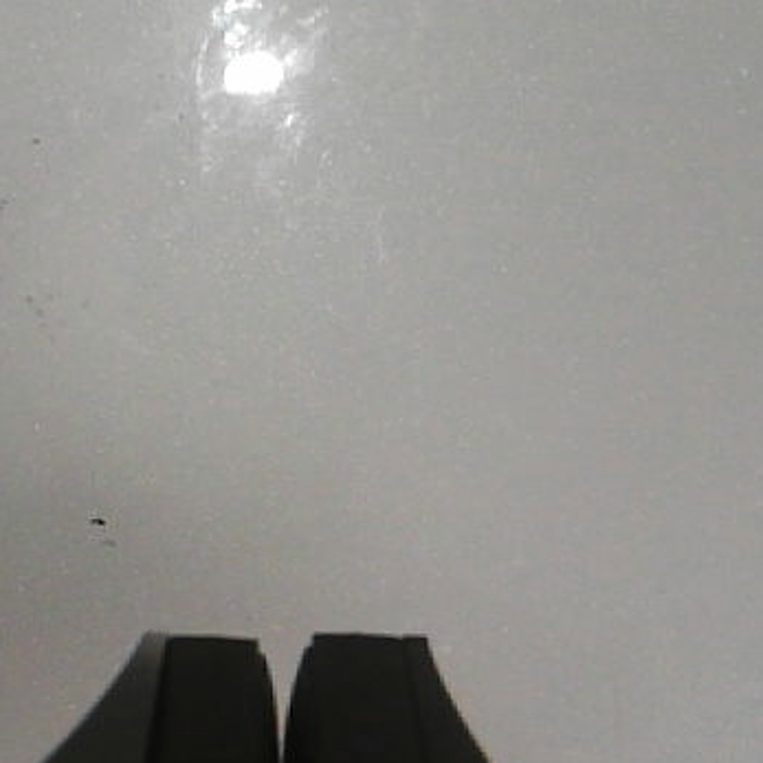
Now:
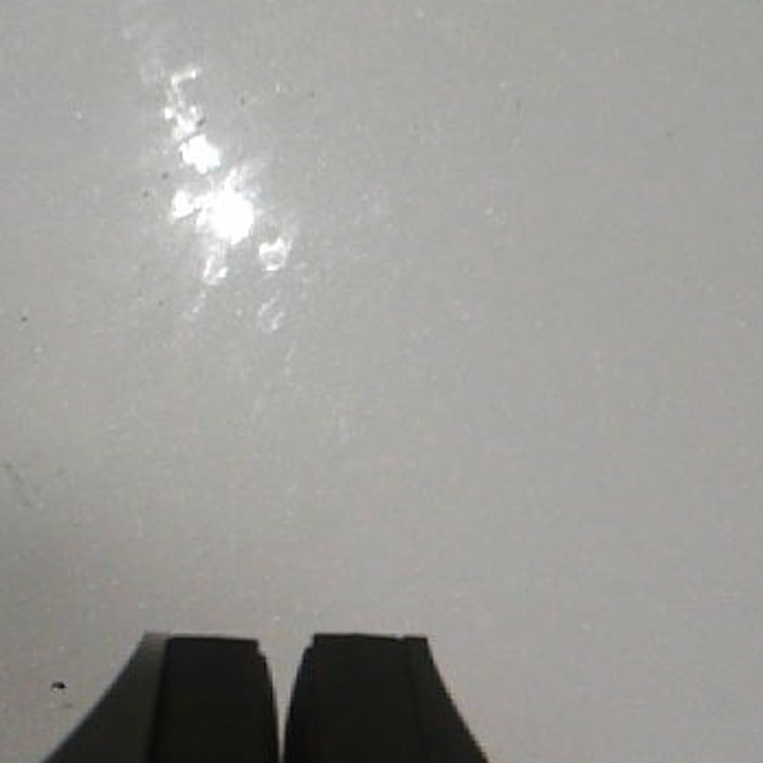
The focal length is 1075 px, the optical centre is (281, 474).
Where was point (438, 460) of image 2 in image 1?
[481, 273]
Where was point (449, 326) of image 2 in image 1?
[492, 127]
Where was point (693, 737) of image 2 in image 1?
[752, 552]
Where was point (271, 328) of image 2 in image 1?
[299, 138]
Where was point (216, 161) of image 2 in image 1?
out of view
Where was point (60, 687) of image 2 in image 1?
[94, 520]
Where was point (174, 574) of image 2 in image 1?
[206, 403]
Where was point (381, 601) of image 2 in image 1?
[422, 423]
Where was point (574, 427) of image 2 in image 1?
[629, 232]
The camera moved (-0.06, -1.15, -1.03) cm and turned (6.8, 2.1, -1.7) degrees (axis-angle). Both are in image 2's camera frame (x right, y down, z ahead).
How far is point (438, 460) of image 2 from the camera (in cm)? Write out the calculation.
Match in image 1: (481, 273)
Lens distortion: small
Without the rotation = (481, 273) rotated by (-6.8, -2.1, 1.7) degrees = (442, 409)
Disparity in y = 409 - 460 = -51 px
Pixels from centre = 409 - 474 = -65 px
Depth = (focal length * move down - pixels from centre * move ahead) / disparity = (1075 * (-1.15) - (-65) * (-1.03)) / (-51) = (-1236.25 - 66.95) / (-51) = -1303.2 / (-51) = 25.6 cm
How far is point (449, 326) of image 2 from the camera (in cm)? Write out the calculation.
Match in image 1: (492, 127)
Lens distortion: small
Without the rotation = (492, 127) rotated by (-6.8, -2.1, 1.7) degrees = (454, 271)
Disparity in y = 271 - 326 = -55 px
Pixels from centre = 271 - 474 = -203 px
Depth = (focal length * move down - pixels from centre * move ahead) / disparity = (1075 * (-1.15) - (-203) * (-1.03)) / (-55) = (-1236.25 - 209.09) / (-55) = -1445.34 / (-55) = 26.3 cm
